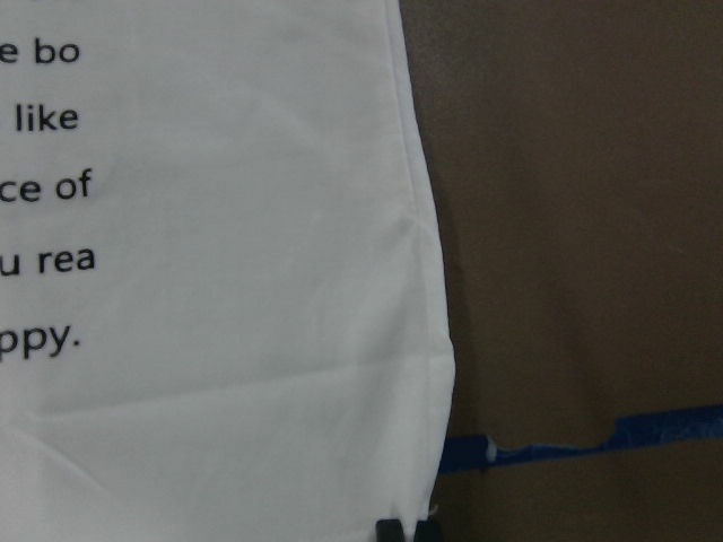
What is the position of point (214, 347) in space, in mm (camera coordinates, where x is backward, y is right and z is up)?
(-159, -45, -24)

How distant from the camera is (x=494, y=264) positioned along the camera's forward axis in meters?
0.17

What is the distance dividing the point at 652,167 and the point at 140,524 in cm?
19.8

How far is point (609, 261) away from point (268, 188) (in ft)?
0.38

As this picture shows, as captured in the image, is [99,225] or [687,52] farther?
[687,52]

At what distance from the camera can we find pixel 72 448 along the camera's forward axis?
0.499 feet

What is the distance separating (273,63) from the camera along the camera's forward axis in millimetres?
173

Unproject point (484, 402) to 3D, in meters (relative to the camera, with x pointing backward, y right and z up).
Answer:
(-0.164, 0.038, -0.042)

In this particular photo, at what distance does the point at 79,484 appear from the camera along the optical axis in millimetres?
151

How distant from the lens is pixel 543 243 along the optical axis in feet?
0.56

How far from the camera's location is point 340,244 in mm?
167

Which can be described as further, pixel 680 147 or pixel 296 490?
pixel 680 147

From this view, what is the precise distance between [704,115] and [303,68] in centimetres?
14.0

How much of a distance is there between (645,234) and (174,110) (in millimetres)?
160

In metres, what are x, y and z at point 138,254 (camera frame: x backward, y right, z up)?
(-0.162, -0.069, 0.005)

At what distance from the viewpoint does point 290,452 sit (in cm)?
15.7

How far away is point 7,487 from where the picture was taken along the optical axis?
14.9 cm

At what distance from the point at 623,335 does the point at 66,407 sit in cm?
17.4

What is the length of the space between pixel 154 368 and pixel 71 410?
0.03 metres

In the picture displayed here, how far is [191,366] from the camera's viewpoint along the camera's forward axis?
6.21 inches
